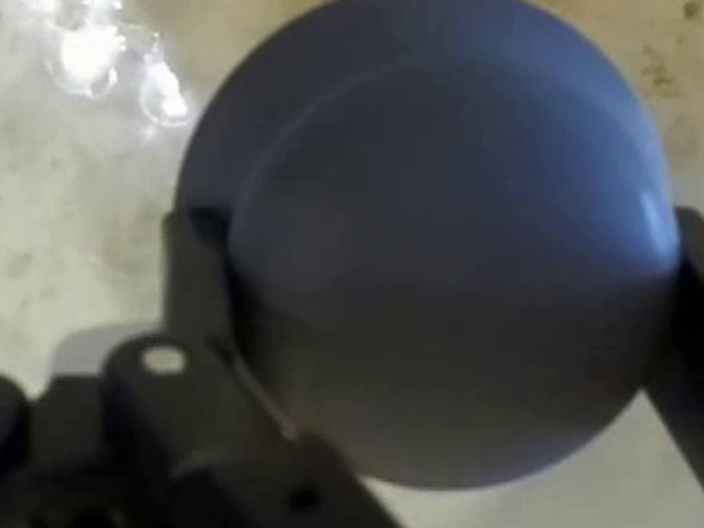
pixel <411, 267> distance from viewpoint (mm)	150
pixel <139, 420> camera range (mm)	115
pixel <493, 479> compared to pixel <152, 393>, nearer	pixel <152, 393>
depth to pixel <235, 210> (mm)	156
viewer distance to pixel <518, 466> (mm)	157
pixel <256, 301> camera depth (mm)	152
